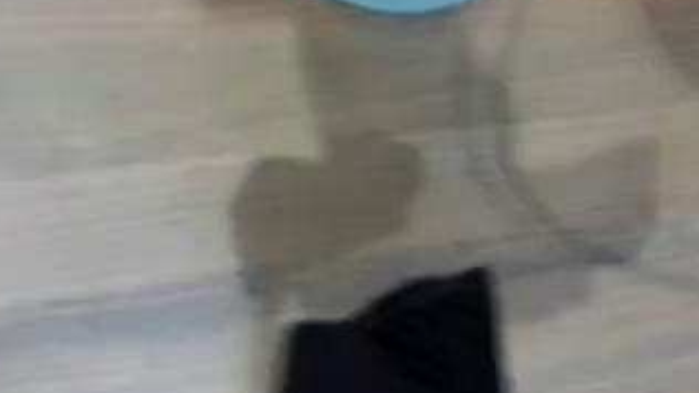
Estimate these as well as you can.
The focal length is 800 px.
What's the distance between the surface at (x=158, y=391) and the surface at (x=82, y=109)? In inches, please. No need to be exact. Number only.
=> 4
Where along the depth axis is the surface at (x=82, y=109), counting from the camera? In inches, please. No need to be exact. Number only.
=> 11
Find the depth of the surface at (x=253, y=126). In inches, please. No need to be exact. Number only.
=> 12
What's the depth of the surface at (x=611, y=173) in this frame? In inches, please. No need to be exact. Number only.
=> 13
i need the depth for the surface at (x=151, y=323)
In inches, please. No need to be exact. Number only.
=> 12
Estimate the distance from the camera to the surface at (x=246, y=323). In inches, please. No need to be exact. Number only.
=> 12
